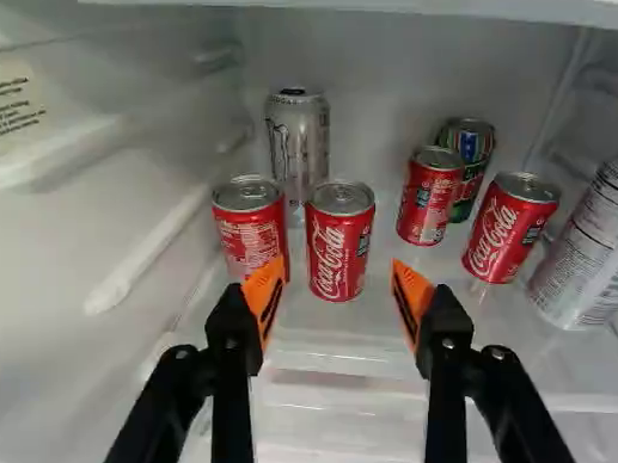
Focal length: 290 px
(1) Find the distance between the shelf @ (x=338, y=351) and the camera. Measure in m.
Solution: approx. 0.235 metres
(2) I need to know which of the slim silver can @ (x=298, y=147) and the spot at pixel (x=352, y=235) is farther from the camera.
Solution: the slim silver can @ (x=298, y=147)
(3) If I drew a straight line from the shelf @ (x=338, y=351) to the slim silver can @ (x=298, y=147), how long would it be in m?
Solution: approx. 0.189 metres
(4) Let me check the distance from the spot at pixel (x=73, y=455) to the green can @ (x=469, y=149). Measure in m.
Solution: approx. 0.392 metres
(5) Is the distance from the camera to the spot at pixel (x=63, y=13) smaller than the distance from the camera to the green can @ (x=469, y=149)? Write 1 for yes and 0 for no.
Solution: 1
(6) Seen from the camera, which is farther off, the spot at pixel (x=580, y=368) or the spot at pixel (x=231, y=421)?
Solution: the spot at pixel (x=580, y=368)
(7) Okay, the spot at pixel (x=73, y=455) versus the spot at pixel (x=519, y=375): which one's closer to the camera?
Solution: the spot at pixel (x=519, y=375)
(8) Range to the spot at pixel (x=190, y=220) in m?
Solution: approx. 0.261 metres
